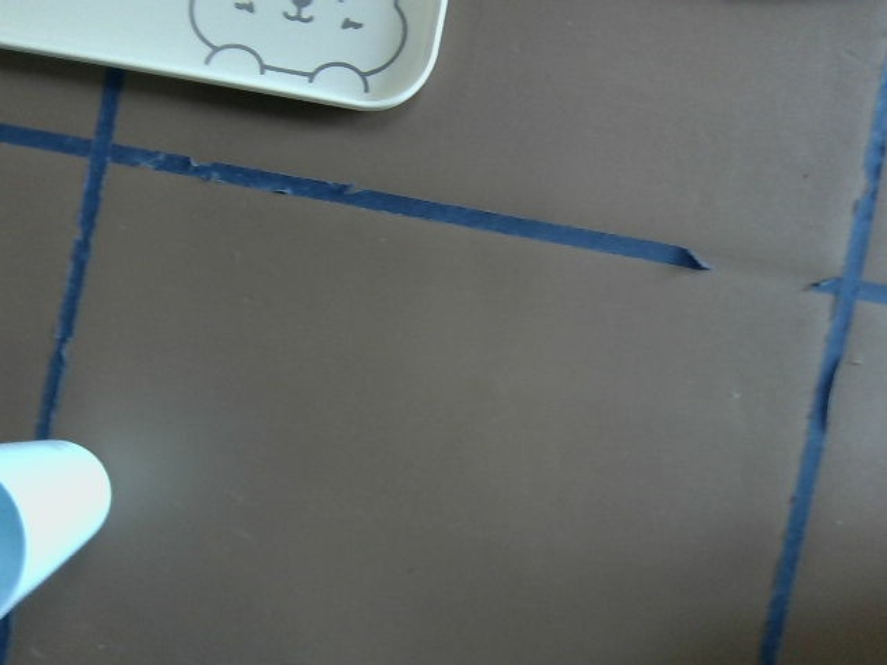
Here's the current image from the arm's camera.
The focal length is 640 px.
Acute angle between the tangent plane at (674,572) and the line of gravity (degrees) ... 90°
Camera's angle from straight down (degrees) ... 1°
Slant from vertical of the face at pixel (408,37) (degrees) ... 84°
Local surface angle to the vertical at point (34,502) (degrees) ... 8°
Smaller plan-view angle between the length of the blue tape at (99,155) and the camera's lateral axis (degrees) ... 78°
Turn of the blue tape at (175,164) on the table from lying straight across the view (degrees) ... 10°
